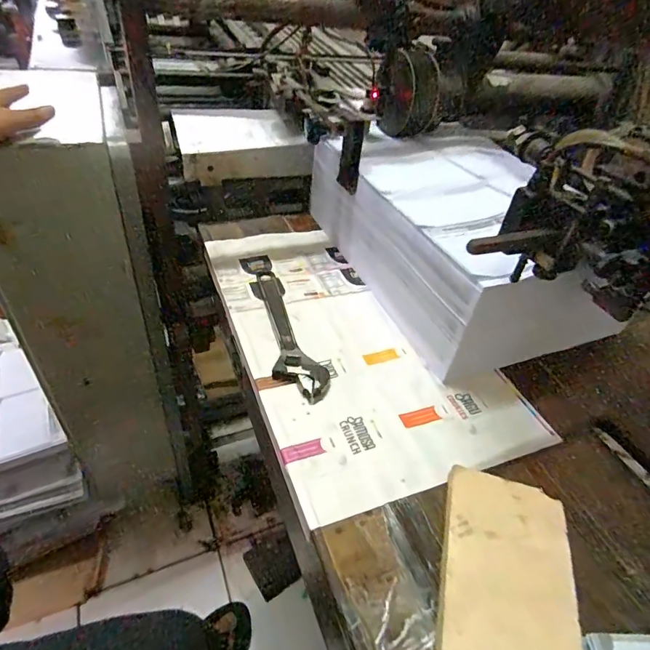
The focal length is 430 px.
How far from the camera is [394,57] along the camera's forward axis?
2.081 feet

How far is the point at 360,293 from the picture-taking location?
61.7 cm

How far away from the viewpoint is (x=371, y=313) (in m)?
0.586

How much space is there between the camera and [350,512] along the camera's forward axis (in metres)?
0.381

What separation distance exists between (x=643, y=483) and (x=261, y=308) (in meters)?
0.469

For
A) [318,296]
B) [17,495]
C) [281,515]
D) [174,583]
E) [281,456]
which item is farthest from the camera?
[281,515]

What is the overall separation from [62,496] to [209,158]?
2.281 ft

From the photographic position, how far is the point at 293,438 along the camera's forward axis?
0.436 m

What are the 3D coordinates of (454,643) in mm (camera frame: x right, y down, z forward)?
(90, 221, 297)

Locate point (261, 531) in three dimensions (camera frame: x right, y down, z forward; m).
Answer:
(-0.152, 0.493, 1.023)

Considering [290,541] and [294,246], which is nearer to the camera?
[294,246]

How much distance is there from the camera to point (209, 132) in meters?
0.665

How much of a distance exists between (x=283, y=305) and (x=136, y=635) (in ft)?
1.386

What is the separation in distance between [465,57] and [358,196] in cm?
29.4

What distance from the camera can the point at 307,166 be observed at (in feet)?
2.353

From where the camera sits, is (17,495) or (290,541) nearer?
(17,495)

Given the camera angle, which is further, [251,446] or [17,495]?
[251,446]

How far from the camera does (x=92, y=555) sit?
922mm

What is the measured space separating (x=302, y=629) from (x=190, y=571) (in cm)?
27.2

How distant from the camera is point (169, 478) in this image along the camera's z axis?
1.056 metres

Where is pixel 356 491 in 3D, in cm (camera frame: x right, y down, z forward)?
(2.9, 15.4, 39.7)

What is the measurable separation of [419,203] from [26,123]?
473 mm

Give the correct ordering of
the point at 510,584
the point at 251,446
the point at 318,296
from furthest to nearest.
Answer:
the point at 251,446, the point at 318,296, the point at 510,584
